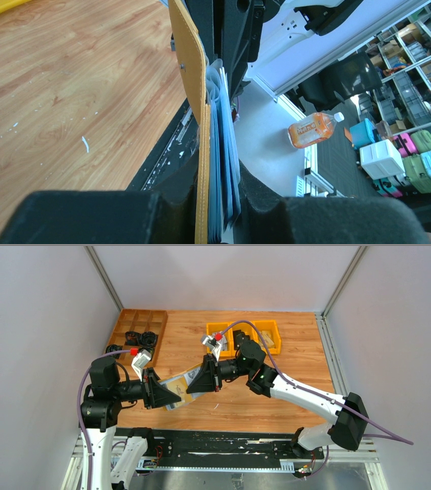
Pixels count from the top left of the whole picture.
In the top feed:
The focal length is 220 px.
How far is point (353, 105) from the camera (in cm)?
458.3
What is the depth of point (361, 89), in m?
2.277
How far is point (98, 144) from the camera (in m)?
0.428
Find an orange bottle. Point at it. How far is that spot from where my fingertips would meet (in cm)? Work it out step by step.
Where the fingertips would meet: pixel (218, 151), depth ≈ 14.9 cm
Orange bottle: pixel (312, 129), depth ≈ 79.0 cm
Ahead = object depth − fingertip depth = 79.0 − 14.9 = 64.1 cm
Right of the fingertips ≈ 33.4 cm
Down from the fingertips ≈ 0.2 cm
Total distance = √(ahead² + right² + down²) = √(64.1² + 33.4² + 0.2²) = 72.3 cm
